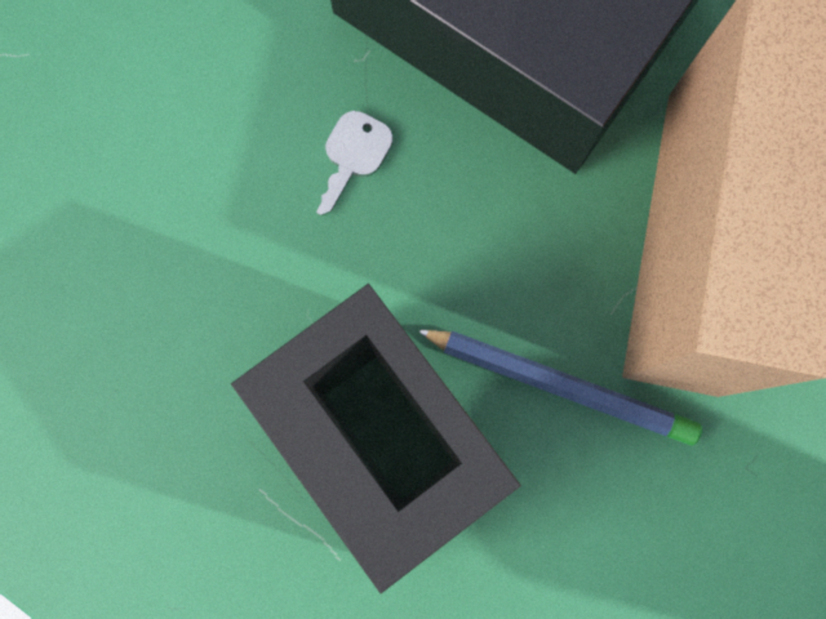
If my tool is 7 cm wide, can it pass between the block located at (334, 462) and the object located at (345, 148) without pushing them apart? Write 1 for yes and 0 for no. 0
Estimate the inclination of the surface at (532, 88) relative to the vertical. 1°
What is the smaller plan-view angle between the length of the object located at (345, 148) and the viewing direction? 30°
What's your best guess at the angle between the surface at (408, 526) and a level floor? 0°
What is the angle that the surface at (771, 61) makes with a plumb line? 90°
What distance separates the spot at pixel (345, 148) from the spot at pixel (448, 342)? 9 cm
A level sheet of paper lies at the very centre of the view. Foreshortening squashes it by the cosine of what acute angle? 9°
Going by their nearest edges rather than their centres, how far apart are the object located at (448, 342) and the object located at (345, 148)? 6 cm
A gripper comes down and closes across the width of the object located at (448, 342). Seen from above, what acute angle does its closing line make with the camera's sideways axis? 68°
